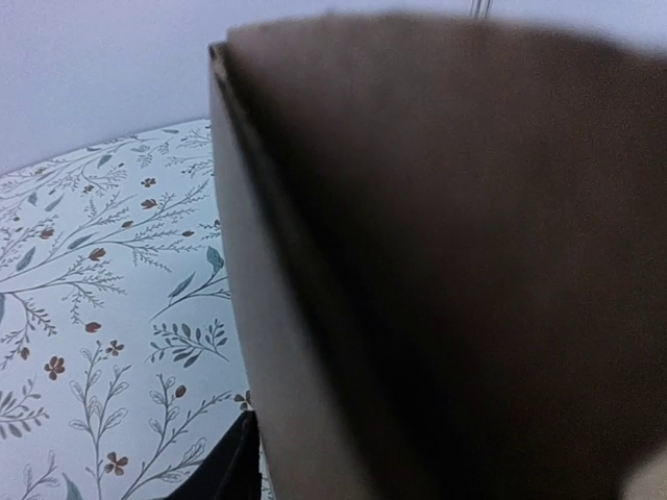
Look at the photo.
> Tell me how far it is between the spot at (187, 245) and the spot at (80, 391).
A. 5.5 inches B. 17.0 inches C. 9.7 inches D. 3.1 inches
A.
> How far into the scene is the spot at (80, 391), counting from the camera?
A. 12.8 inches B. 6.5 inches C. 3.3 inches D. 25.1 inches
B.
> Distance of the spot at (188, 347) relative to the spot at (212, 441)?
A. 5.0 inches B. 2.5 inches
B.
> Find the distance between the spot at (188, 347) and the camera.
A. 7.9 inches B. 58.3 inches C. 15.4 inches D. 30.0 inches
A.
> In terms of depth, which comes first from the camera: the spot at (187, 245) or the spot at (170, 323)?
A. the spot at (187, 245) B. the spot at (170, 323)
B.
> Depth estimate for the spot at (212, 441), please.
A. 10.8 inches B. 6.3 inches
B.
